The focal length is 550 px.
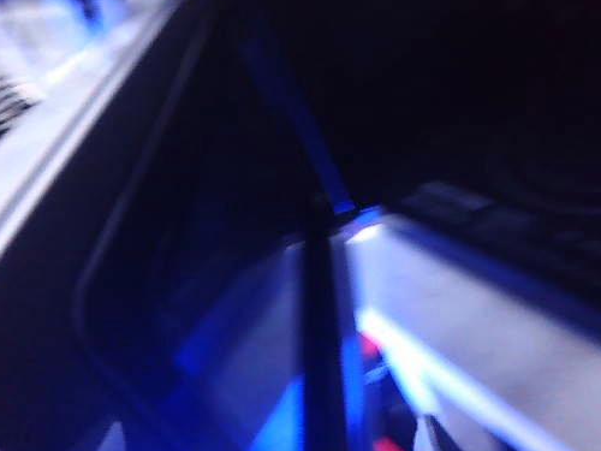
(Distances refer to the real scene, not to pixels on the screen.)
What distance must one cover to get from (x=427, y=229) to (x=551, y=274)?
0.102m

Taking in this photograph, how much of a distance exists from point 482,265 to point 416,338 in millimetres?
70

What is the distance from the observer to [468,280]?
1.291 ft

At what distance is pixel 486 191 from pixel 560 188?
0.052m

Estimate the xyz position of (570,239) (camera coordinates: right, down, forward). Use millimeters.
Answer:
(170, 9, 340)

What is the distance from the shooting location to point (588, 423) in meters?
0.296

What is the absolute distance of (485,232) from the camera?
14.78 inches

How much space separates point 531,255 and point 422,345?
97 millimetres

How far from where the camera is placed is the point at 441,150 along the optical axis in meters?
0.468

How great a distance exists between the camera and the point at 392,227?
454mm

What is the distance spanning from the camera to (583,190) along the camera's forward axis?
0.365 m

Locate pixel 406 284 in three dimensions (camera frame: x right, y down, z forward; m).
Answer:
(0.083, 0.046, 0.422)

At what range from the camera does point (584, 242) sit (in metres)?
0.333

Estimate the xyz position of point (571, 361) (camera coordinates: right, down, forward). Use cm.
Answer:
(16.0, 8.0, 32.1)

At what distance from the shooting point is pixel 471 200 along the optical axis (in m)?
0.406

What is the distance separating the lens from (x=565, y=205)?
1.189 feet

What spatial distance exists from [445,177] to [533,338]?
0.151 meters

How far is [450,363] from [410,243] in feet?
0.378
